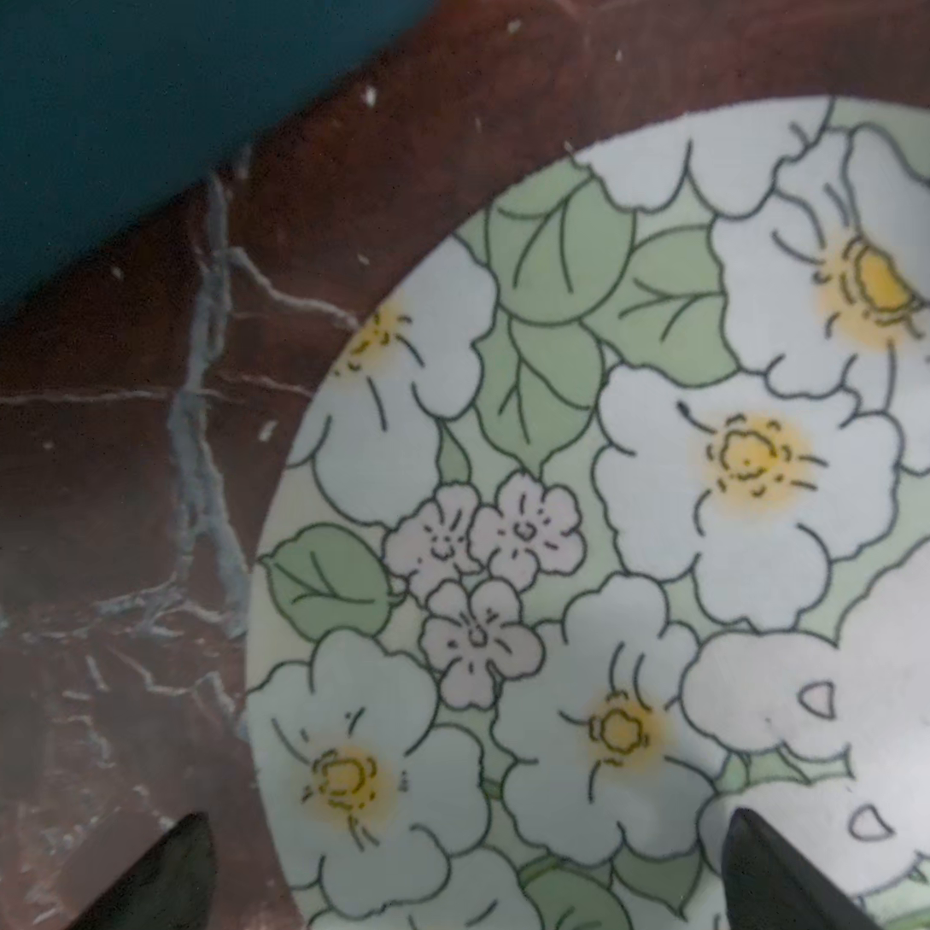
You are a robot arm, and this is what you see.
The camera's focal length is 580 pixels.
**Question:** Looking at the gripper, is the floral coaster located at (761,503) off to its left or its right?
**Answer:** Right.

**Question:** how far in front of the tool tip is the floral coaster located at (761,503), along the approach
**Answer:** 2.0 centimetres.

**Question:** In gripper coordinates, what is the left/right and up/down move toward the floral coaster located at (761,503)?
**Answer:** Right: 4.7 centimetres, then up: 4.7 centimetres.

